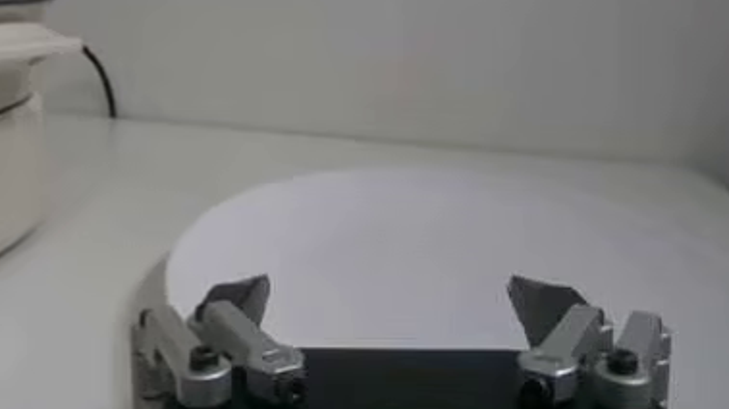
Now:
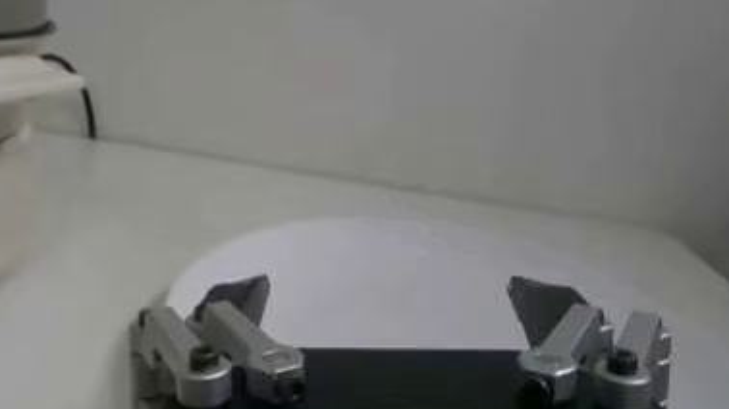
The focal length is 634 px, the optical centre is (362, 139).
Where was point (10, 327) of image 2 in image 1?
[32, 281]
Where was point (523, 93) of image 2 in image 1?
[532, 39]
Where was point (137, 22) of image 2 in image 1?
[146, 0]
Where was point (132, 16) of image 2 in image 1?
out of view
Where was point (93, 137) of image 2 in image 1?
[113, 116]
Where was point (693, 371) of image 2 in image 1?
[704, 288]
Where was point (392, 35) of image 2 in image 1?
out of view
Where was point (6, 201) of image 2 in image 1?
[21, 165]
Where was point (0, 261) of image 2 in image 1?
[21, 223]
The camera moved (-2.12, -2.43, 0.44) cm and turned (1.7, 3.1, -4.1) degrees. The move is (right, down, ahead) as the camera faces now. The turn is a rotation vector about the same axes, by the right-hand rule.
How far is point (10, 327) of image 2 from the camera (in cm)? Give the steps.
In image 1: (32, 281)
Lens distortion: small
Corrected for the turn = (32, 281) rotated by (-1.7, -3.1, 4.1) degrees = (-26, 279)
Shift in y = 279 − 327 = -48 px
Pixels from centre = 279 − 139 = 140 px
Depth = (focal length × move down − pixels from centre × move ahead) / shift = (634 × (-2.43) − 140 × 0.44) / (-48) = (-1540.62 − 61.6) / (-48) = -1602.22 / (-48) = 33.4 cm
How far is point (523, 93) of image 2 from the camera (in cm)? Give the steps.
In image 1: (532, 39)
Lens distortion: small
Corrected for the turn = (532, 39) rotated by (-1.7, -3.1, 4.1) degrees = (501, 70)
Shift in y = 70 − 93 = -23 px
Pixels from centre = 70 − 139 = -69 px
Depth = (focal length × move down − pixels from centre × move ahead) / shift = (634 × (-2.43) − (-69) × 0.44) / (-23) = (-1540.62 − (-30.36)) / (-23) = -1510.26 / (-23) = 65.7 cm
